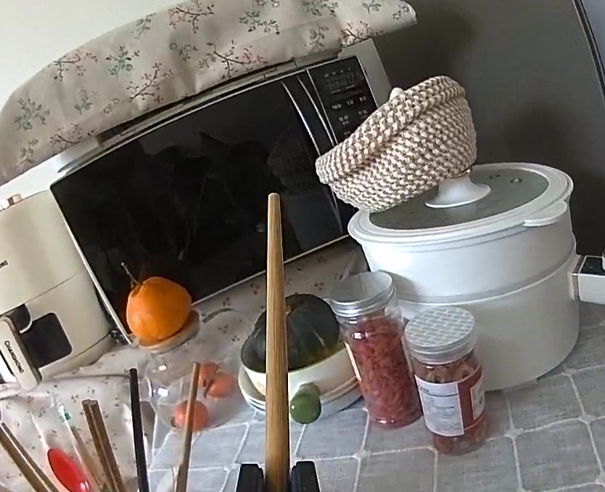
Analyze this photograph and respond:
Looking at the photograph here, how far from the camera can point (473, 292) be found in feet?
1.16

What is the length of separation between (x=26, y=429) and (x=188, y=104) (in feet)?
1.77

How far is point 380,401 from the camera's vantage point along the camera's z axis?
396 millimetres

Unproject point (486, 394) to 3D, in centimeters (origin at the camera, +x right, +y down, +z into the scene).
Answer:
(18.3, 13.6, 39.5)

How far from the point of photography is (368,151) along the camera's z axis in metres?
0.39

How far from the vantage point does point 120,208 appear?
0.55m

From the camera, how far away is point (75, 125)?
48.0 cm

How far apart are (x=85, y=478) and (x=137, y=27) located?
50.7 centimetres

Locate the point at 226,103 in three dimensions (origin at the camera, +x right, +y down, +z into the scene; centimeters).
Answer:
(-9.3, -18.8, 55.4)

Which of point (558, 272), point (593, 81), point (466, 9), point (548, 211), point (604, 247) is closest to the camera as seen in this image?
point (548, 211)

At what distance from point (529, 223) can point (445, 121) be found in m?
0.12

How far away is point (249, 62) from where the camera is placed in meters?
0.53

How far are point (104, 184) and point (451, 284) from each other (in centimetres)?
42.9

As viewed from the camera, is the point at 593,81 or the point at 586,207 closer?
the point at 593,81

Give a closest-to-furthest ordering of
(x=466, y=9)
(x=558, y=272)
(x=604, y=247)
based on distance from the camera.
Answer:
(x=558, y=272), (x=604, y=247), (x=466, y=9)

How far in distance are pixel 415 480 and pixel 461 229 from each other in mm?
211

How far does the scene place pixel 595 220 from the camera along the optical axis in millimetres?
493

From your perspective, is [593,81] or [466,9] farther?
[466,9]

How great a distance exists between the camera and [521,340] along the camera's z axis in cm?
36.2

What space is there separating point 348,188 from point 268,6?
0.936ft

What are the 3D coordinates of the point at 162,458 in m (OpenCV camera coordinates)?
(-0.169, 0.249, 0.472)

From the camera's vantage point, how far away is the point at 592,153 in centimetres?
46.2

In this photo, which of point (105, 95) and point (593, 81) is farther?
point (105, 95)
